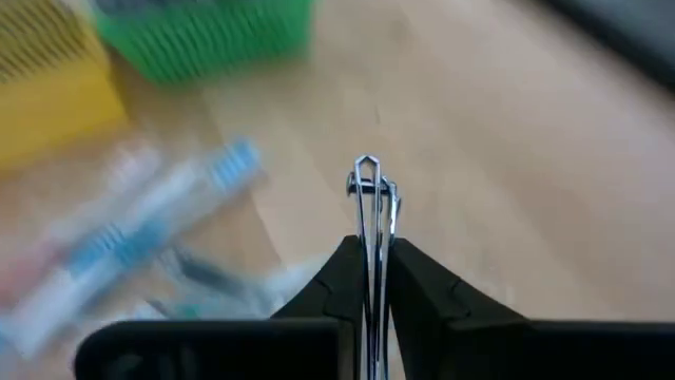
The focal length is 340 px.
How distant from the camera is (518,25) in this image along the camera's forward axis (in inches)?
11.66

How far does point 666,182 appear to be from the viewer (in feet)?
0.70

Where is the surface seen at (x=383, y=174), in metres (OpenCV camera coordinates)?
(0.029, -0.011, 0.222)

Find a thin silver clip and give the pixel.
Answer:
(371, 201)

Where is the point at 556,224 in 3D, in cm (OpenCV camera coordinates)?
(12.9, 1.9, 20.1)

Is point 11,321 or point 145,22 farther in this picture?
point 145,22

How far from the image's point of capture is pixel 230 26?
0.772ft

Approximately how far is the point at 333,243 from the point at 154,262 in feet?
0.33

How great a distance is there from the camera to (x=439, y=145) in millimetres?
232

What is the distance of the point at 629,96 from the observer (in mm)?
250

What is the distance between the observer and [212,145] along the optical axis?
0.24 meters

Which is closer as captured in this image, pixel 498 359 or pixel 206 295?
pixel 498 359

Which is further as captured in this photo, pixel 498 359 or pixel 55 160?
pixel 55 160

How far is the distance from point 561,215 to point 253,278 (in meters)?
0.18

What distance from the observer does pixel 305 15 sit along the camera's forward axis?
24.6cm

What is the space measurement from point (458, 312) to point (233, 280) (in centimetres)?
14.7

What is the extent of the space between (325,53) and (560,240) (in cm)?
21.9

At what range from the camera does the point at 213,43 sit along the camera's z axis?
24.3 centimetres
